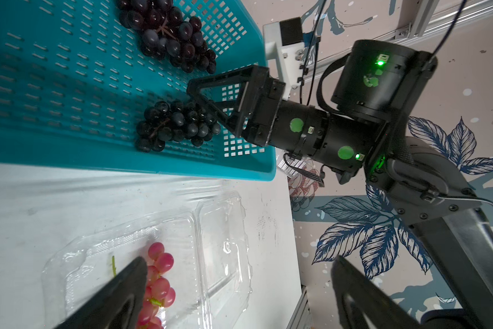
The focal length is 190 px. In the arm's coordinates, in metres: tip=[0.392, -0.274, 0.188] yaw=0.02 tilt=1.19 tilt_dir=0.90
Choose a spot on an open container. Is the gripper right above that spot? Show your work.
Open container: at (92, 248)
Going straight down, the gripper lands at: (88, 246)
Error right in the picture: about 0.004 m
Error up in the picture: about -0.002 m
Picture right, in the arm's axes = (cos(yaw), sin(yaw)) = (cos(0.02), sin(0.02)) = (1.000, 0.020)
Picture up, in the arm's axes = (-sin(yaw), cos(yaw)) = (-0.020, 1.000)
Move = error right * picture right + error up * picture up = 0.004 * (1.000, 0.020) + (-0.002) * (-0.020, 1.000) = (0.004, -0.002) m
Goal = tip + move = (0.392, -0.274) + (0.004, -0.002) = (0.396, -0.276) m
Distance to move = sqrt(0.004^2 + (-0.002)^2) = 0.004 m
Lined up (within 0.02 m)? 0.004 < 0.02, so yes
